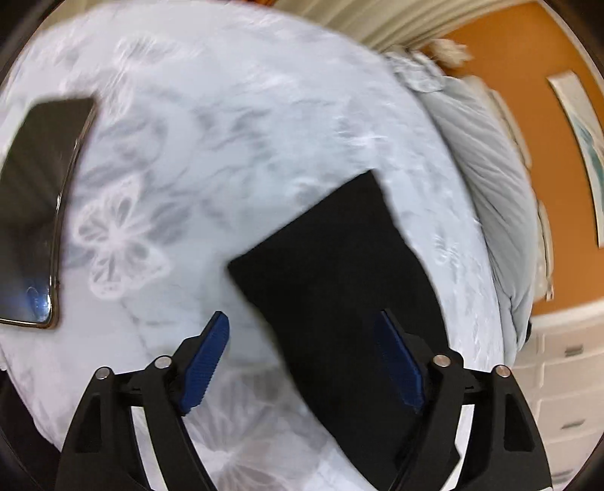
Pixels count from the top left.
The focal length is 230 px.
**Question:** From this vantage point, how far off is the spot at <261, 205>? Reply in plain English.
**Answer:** Its depth is about 17.2 centimeters.

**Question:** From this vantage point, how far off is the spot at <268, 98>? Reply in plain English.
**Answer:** Its depth is about 19.7 centimeters.

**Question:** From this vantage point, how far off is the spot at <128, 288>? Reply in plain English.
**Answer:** Its depth is about 10.6 centimeters.

